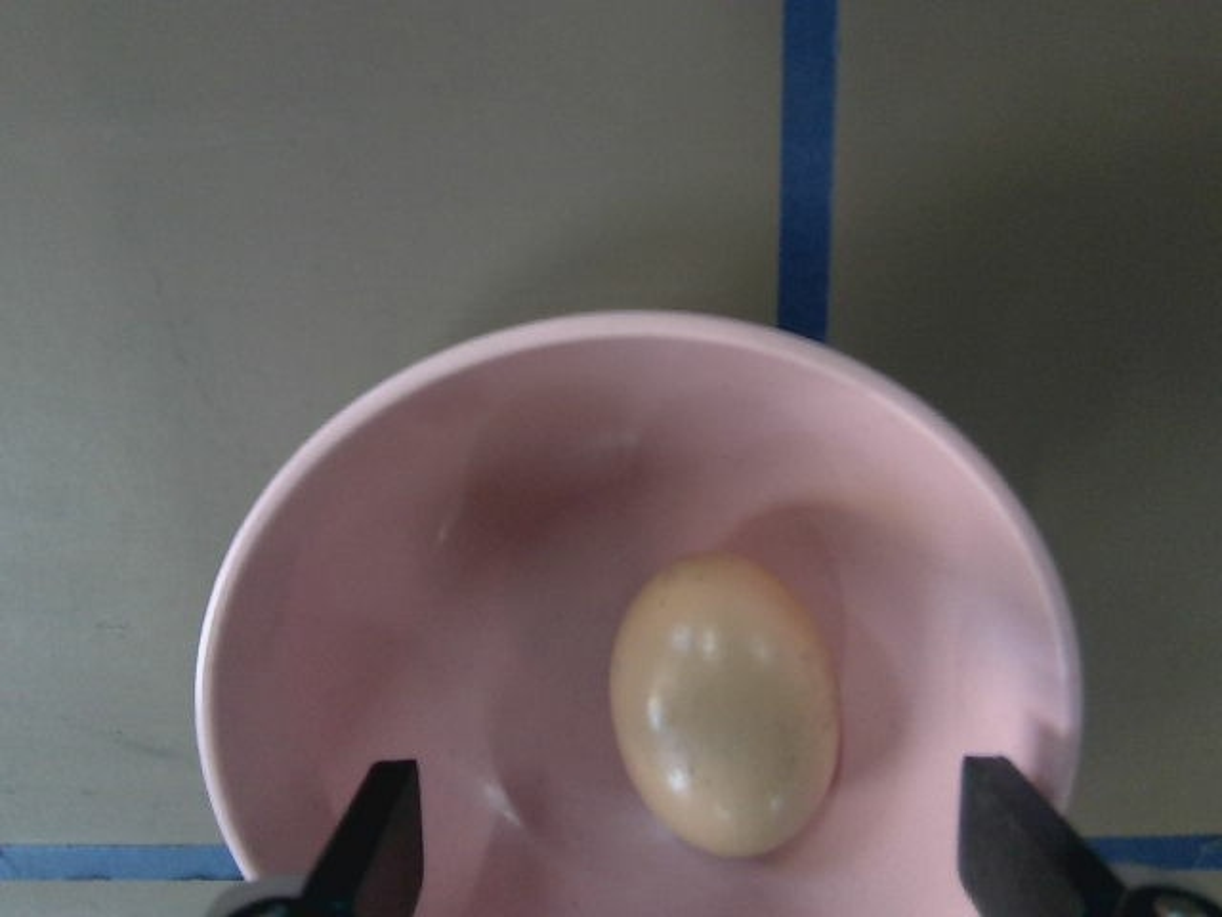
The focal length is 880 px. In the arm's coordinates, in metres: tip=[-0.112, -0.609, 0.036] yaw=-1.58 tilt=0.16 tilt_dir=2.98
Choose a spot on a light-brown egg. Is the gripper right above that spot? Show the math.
Light-brown egg: pixel (728, 703)
Going straight down, the gripper lands at: (684, 778)
Offset right in the picture ≈ 0.008 m
Offset up in the picture ≈ 0.015 m
Picture right, in the arm's axes = (cos(yaw), sin(yaw)) = (cos(-1.58), sin(-1.58)) = (-0.009, -1.000)
Picture up, in the arm's axes = (-sin(yaw), cos(yaw)) = (1.000, -0.009)
Move = offset right × picture right + offset up × picture up = 0.008 × (-0.009, -1.000) + 0.015 × (1.000, -0.009) = (0.015, -0.008) m
Goal = tip + move = (-0.112, -0.609) + (0.015, -0.008) = (-0.097, -0.617) m
Length of the move = √(0.015² + (-0.008)²) = 0.017 m
Lined up (within 0.02 m)? 0.017 < 0.02, so yes
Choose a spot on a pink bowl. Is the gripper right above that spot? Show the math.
Pink bowl: pixel (384, 476)
Going straight down, the gripper lands at: (684, 778)
Offset right in the picture ≈ -0.050 m
Offset up in the picture ≈ 0.059 m
Picture right, in the arm's axes = (cos(yaw), sin(yaw)) = (cos(-1.58), sin(-1.58)) = (-0.009, -1.000)
Picture up, in the arm's axes = (-sin(yaw), cos(yaw)) = (1.000, -0.009)
Move = offset right × picture right + offset up × picture up = -0.050 × (-0.009, -1.000) + 0.059 × (1.000, -0.009) = (0.059, 0.049) m
Goal = tip + move = (-0.112, -0.609) + (0.059, 0.049) = (-0.053, -0.560) m
Length of the move = √(0.059² + 0.049²) = 0.077 m
Lined up (within 0.02 m)? 0.077 ≥ 0.02, so no
